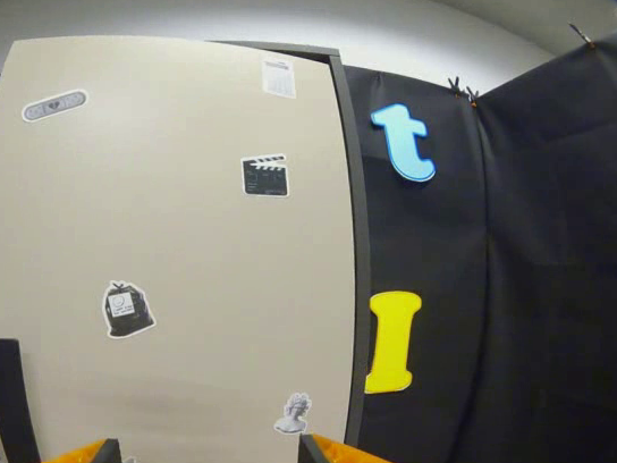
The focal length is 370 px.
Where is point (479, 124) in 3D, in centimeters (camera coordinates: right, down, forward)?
(57.7, -41.3, 108.6)

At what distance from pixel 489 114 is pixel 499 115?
4.4 centimetres

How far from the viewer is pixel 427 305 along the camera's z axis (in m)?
0.930

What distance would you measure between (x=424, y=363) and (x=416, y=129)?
723mm

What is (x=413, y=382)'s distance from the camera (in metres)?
0.897

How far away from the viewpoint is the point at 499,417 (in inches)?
33.58

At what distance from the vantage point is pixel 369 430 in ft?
2.788

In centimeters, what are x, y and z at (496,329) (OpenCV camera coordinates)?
(55.9, 28.6, 94.3)

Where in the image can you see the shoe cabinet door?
(170, 317)

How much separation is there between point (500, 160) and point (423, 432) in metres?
0.933

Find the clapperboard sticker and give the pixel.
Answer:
(265, 176)

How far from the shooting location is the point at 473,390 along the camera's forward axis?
3.102 feet

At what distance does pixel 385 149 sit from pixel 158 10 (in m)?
0.808

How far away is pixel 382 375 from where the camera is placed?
87.5 cm

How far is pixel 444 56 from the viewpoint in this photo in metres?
1.136

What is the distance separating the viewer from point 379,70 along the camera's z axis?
1025mm
